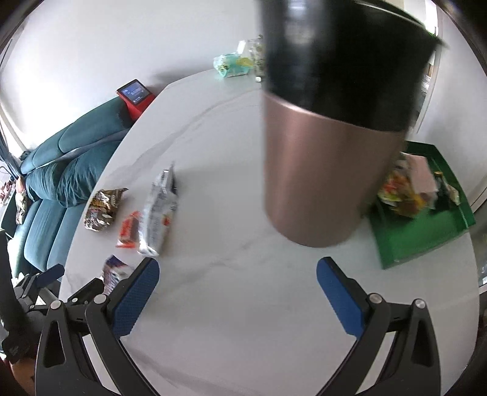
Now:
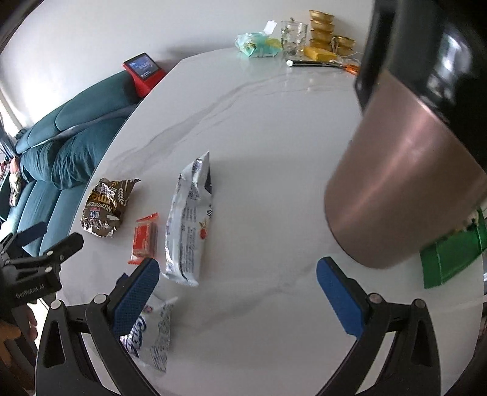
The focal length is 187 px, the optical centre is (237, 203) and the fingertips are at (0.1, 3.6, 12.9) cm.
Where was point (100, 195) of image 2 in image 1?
[98, 201]
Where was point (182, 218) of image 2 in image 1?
[151, 211]
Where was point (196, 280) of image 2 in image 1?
[157, 252]
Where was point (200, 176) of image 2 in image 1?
[167, 182]
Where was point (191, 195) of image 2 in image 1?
[160, 196]
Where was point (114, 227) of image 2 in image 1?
[108, 222]
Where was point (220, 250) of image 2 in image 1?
[180, 234]
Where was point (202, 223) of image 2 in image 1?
[166, 215]
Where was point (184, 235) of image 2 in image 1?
[152, 223]
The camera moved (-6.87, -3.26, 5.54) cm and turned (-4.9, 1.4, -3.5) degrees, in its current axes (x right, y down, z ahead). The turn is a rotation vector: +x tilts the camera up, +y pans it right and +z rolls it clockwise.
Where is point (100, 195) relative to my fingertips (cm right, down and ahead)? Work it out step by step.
Same point in image 1: (98, 201)
Lens distortion: too large to triangulate
Depth by eye ≈ 20.6 cm
Right of the camera ≈ -18.8 cm
Down from the camera ≈ -1.2 cm
From the fingertips = (right, down, depth) − fingertips = (-18.8, -1.2, 20.6) − (0.1, 3.6, 12.9) = (-18.9, -4.8, 7.7) cm
Between the fingers? no
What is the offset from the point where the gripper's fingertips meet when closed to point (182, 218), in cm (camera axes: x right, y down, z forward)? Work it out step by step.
Same point in image 1: (151, 211)
Lens distortion: too large to triangulate
Depth by eye ≈ 17.9 cm
Right of the camera ≈ -5.5 cm
Down from the camera ≈ 1.4 cm
From the fingertips = (right, down, depth) − fingertips = (-5.5, 1.4, 17.9) − (0.1, 3.6, 12.9) = (-5.6, -2.2, 5.0) cm
Between the fingers? no
